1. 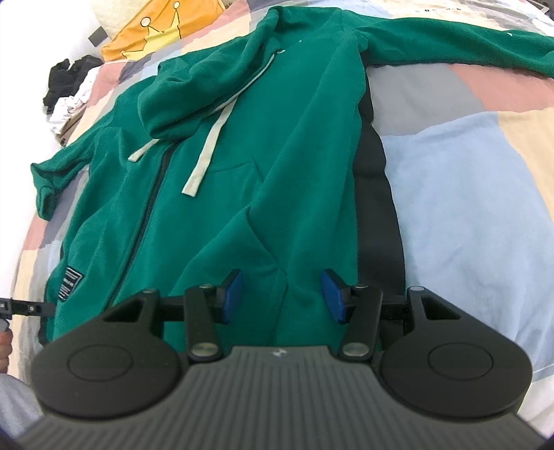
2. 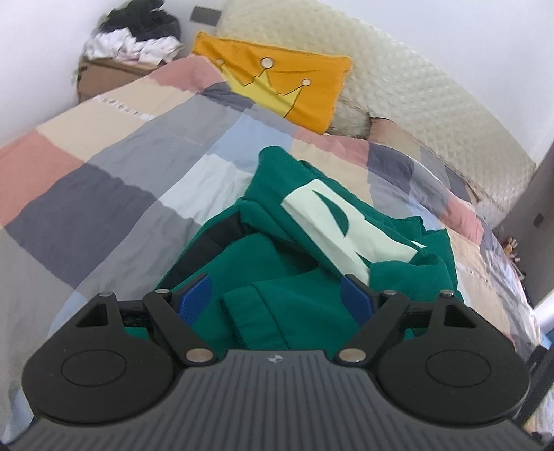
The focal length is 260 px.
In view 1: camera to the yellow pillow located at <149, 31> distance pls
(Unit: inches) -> 28.5 in
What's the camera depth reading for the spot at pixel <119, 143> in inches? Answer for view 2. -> 15.6 in
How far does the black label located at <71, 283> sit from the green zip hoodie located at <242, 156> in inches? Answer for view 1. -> 10.2 in
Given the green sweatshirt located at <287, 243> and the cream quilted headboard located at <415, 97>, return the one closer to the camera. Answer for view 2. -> the green sweatshirt
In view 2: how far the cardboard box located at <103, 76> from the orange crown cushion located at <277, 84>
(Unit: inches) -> 27.5 in
